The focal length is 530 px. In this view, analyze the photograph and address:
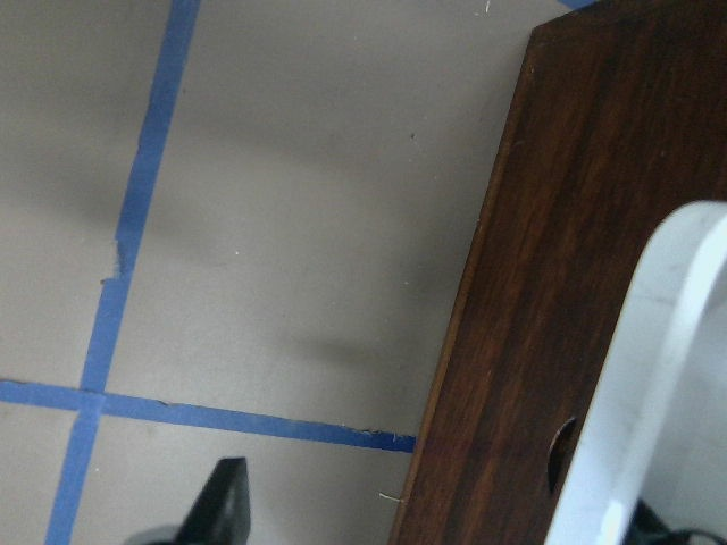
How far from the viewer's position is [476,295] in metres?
0.25

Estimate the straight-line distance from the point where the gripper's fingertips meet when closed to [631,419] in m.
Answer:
0.08

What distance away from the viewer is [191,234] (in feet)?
0.74

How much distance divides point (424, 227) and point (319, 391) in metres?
0.10

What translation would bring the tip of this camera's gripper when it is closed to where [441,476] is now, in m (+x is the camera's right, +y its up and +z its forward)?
(0.023, -0.039, 0.091)

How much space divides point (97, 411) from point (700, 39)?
0.864 ft

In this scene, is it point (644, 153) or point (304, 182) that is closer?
point (644, 153)

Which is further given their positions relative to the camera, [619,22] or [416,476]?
[416,476]

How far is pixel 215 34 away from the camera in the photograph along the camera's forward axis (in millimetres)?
213

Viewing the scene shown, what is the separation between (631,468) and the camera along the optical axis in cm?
10.2

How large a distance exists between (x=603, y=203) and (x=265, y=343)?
15.6 centimetres

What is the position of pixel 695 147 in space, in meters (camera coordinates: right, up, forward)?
(0.095, 0.036, 0.153)

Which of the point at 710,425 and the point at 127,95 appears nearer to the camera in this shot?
the point at 710,425

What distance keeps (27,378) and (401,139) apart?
19.1 centimetres

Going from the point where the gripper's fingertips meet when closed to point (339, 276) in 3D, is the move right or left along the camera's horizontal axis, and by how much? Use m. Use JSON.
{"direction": "left", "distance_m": 0.026}

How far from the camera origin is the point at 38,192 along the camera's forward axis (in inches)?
8.01

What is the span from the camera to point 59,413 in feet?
0.73

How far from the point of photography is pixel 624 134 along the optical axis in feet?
0.60

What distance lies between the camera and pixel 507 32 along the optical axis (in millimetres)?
256

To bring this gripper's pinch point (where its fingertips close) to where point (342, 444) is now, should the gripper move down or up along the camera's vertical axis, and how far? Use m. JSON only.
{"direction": "down", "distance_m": 0.030}

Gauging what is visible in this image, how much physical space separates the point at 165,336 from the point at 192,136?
0.09 m

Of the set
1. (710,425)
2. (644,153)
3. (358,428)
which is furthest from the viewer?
(358,428)

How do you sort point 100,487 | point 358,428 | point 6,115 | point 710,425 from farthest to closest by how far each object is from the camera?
1. point 358,428
2. point 100,487
3. point 6,115
4. point 710,425

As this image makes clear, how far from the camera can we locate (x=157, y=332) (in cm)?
22.8

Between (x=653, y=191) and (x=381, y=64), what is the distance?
0.13 metres

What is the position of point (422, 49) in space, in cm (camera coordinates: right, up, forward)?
(2.4, 10.2, 24.3)

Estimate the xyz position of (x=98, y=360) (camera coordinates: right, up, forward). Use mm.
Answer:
(-115, -39, 222)
